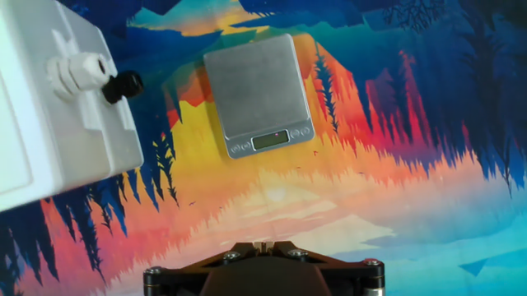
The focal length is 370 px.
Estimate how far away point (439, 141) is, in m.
0.41
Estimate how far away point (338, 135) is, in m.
0.41
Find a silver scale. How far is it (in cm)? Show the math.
Location: (253, 70)
Endpoints: (247, 44), (272, 149)
Apparent size = √((272 - 247)² + (149 - 44)²) = 108 px
Actual size ≈ 11.4 cm
Depth = focal length × actual size / apparent size = 370 × 11.4 / 108 = 39.1 cm
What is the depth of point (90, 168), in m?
0.27
